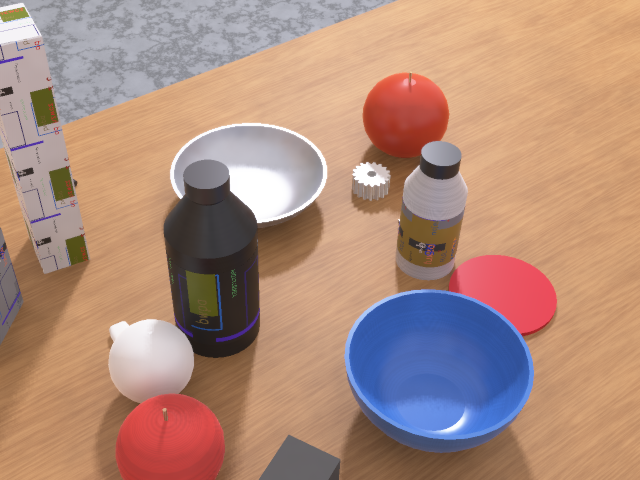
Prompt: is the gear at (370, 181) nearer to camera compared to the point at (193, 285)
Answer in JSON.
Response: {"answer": false}

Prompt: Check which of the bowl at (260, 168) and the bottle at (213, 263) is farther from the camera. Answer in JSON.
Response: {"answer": "bowl"}

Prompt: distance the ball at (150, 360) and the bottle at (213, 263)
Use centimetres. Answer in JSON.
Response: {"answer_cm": 7.7}

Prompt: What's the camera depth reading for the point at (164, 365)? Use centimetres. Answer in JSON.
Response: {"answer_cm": 58.2}

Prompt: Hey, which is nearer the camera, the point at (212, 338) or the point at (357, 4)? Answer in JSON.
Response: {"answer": "point at (212, 338)"}

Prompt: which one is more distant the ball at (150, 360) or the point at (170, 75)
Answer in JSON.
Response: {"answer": "point at (170, 75)"}

